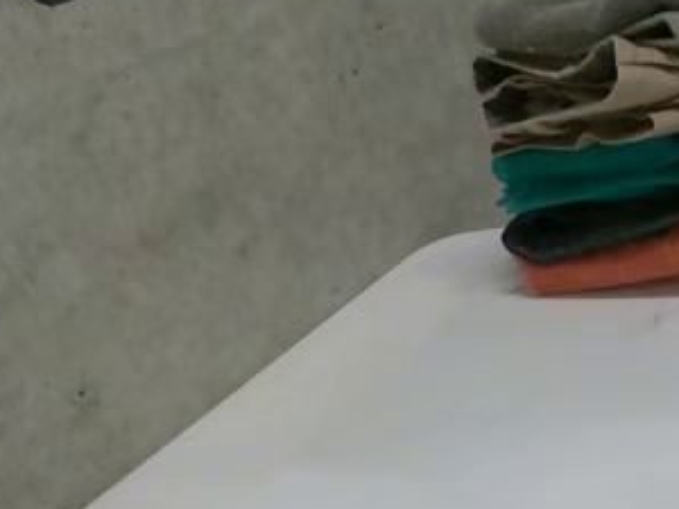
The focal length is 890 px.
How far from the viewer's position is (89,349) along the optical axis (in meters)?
0.73

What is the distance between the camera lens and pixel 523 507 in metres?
0.46

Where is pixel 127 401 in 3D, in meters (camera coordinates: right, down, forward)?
(-0.173, 0.120, 0.754)

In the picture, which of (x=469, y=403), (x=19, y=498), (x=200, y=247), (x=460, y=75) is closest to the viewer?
(x=469, y=403)

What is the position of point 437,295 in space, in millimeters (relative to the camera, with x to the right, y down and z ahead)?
(92, 37, 821)

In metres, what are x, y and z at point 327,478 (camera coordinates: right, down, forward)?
(-0.007, 0.143, 0.581)

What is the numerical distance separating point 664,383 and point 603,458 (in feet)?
0.23

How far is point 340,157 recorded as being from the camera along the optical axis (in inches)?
37.11

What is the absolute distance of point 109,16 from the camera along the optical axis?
773 millimetres

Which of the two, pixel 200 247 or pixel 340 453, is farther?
pixel 200 247

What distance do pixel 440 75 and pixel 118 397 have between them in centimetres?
55.0

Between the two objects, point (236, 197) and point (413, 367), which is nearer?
point (413, 367)

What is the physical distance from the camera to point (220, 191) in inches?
32.90

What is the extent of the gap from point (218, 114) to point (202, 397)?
26.1 centimetres

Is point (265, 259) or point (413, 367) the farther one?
point (265, 259)

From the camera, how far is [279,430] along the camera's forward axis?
68.9 centimetres

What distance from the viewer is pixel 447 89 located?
107.0cm

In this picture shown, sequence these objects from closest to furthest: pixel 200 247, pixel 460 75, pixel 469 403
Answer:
pixel 469 403 < pixel 200 247 < pixel 460 75

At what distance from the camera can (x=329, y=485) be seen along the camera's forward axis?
57.0 cm

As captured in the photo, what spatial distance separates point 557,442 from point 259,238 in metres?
0.43

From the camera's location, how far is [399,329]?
782 millimetres

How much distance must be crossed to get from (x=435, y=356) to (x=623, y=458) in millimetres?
243

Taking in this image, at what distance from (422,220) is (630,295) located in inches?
16.02
